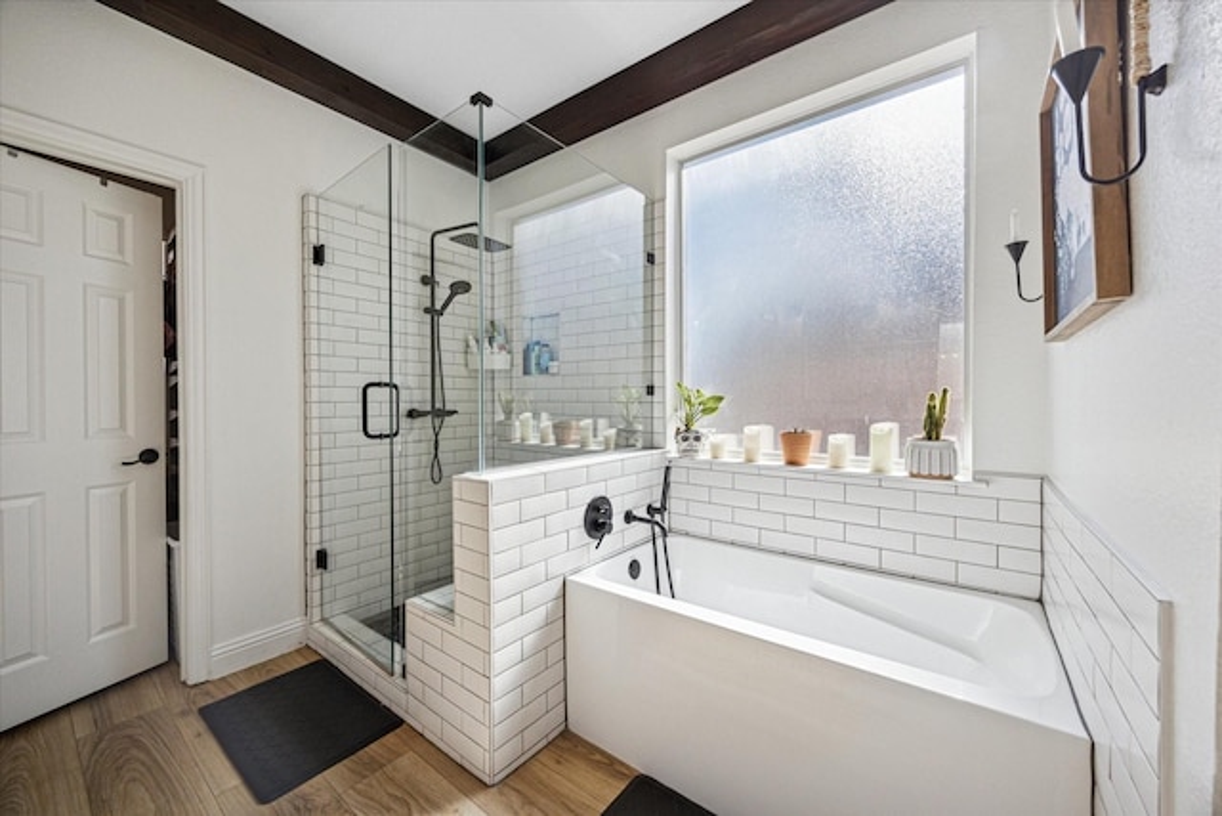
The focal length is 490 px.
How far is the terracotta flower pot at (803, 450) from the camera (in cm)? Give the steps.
Edges: (780, 442), (820, 442)
True span ~ 16.8 cm
Apparent span = 820 - 780 = 40 px
Distance = focal length * true span / apparent span = 490 * 16.8 / 40 = 205.8 cm
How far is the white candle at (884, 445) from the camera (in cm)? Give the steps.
Edges: (884, 421), (884, 474)
True span ~ 20.2 cm
Apparent span = 474 - 421 = 53 px
Distance = focal length * true span / apparent span = 490 * 20.2 / 53 = 186.8 cm
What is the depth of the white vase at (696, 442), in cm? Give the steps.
Edges: (674, 441), (709, 441)
True span ~ 16.7 cm
Apparent span = 709 - 674 = 35 px
Distance = focal length * true span / apparent span = 490 * 16.7 / 35 = 233.8 cm
